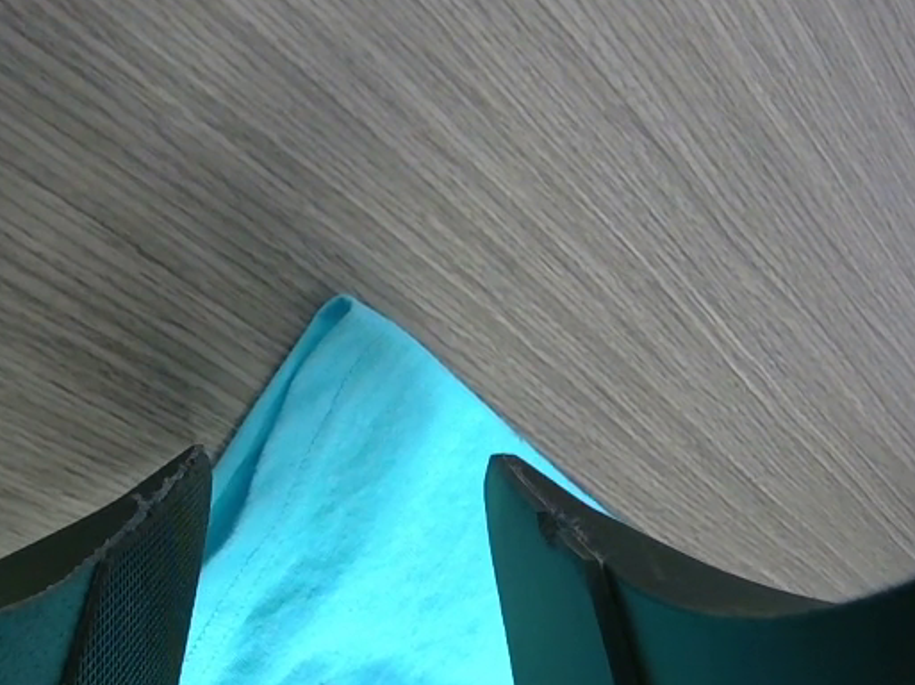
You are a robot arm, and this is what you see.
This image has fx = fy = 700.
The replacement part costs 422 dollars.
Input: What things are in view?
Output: A bright blue piece of fabric, a grey-brown wood-grain surface and two dark gripper fingers are in view.
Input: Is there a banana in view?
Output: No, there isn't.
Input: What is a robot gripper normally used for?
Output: It is used for grasping and holding objects.
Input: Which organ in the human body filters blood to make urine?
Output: The kidney
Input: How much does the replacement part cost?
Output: 422 dollars
